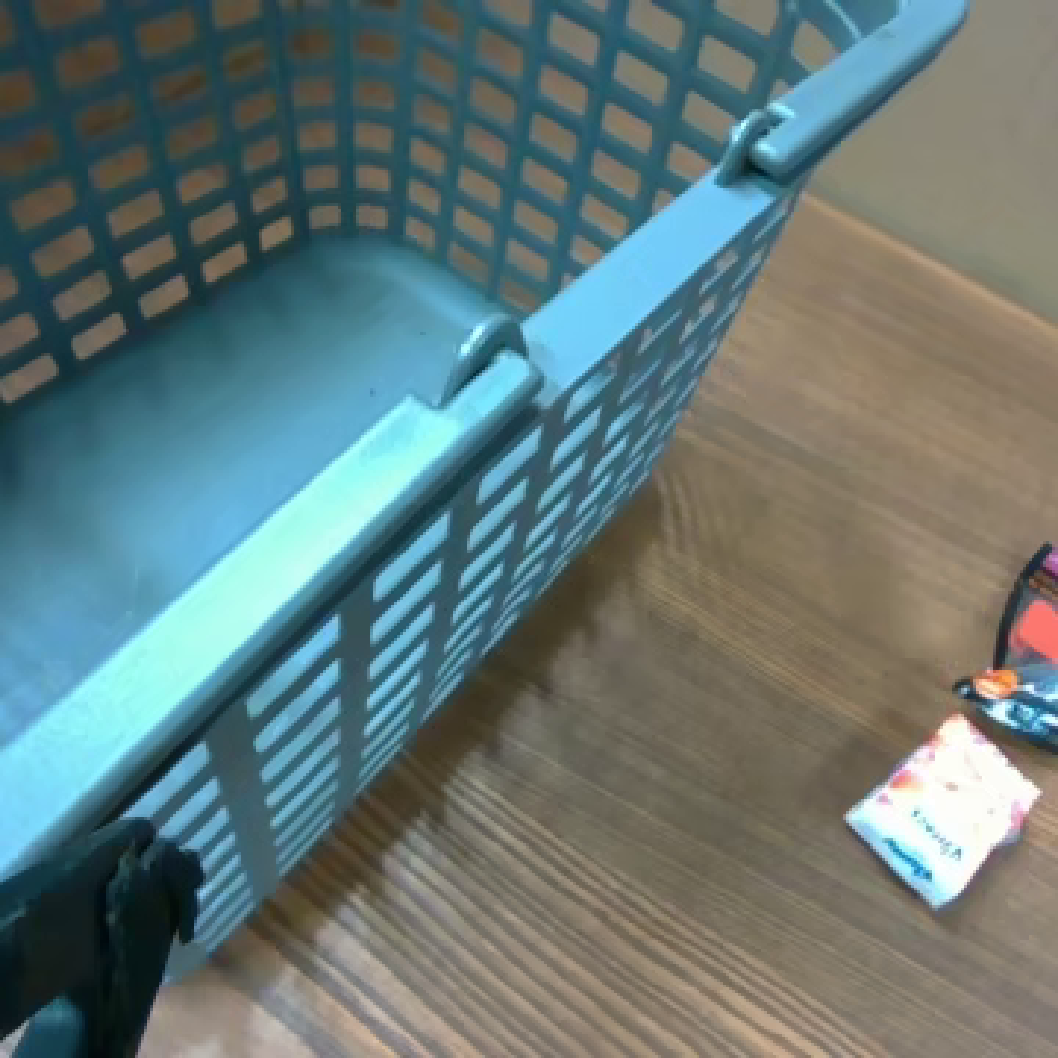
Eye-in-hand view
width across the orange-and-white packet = 5.1 centimeters
